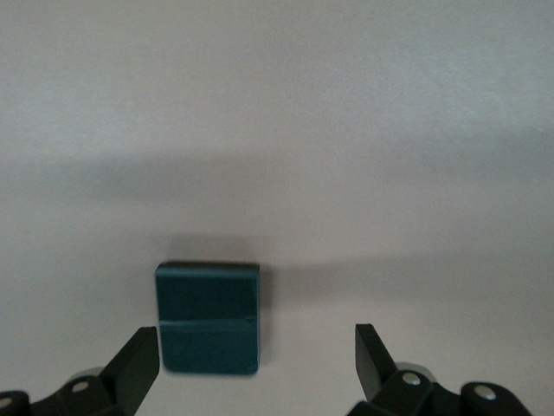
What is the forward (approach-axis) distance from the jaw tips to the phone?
About 6.1 cm
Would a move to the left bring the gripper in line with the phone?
Yes
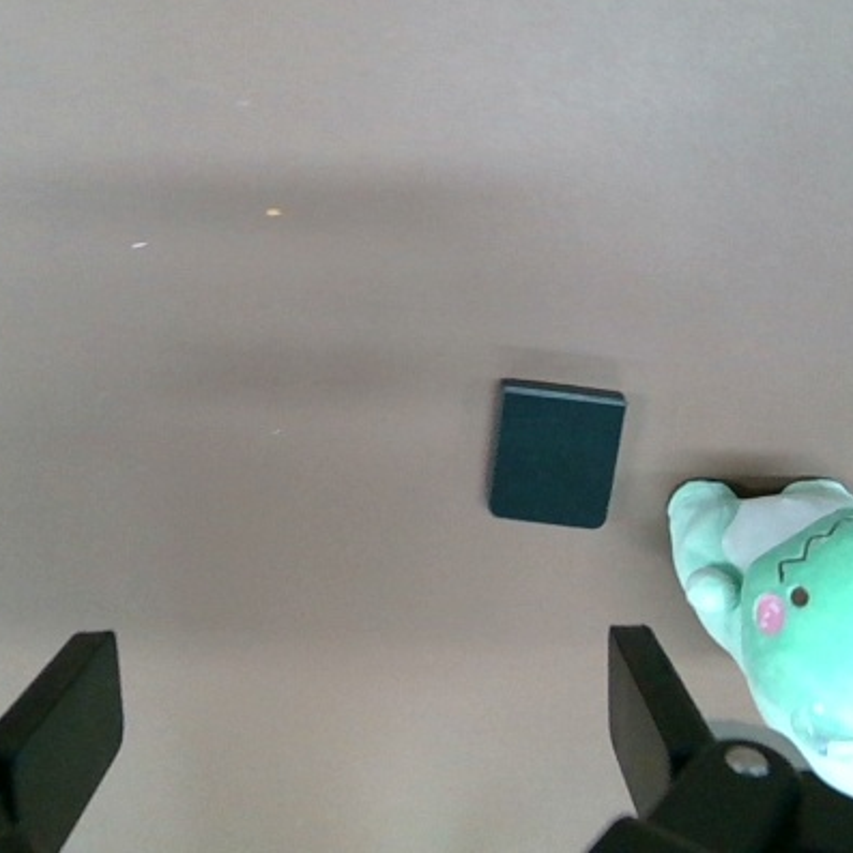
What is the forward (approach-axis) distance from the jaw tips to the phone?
About 32.1 cm
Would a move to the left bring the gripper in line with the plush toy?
No
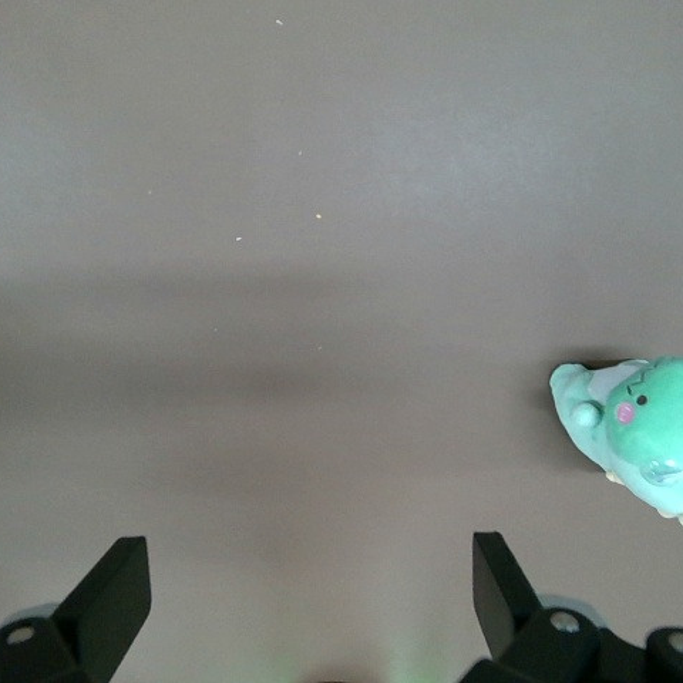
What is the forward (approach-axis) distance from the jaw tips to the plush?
About 24.1 cm
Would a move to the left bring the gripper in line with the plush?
No
